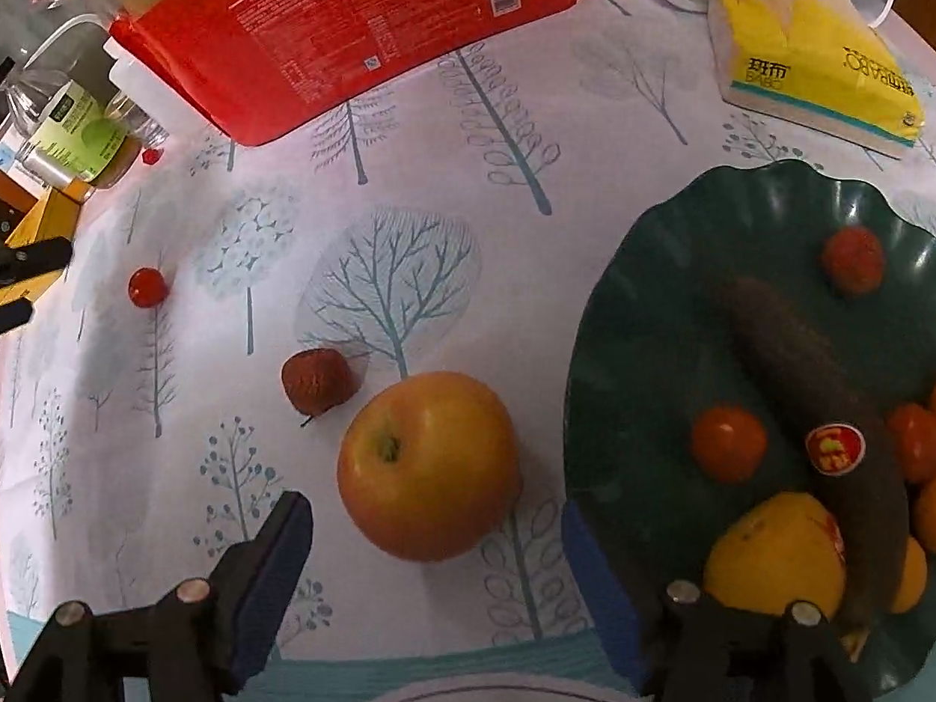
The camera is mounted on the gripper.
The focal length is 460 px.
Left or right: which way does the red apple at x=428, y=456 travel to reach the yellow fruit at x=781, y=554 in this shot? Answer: right
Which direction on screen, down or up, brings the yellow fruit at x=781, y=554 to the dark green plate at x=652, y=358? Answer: up
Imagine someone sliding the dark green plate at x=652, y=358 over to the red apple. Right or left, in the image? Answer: left
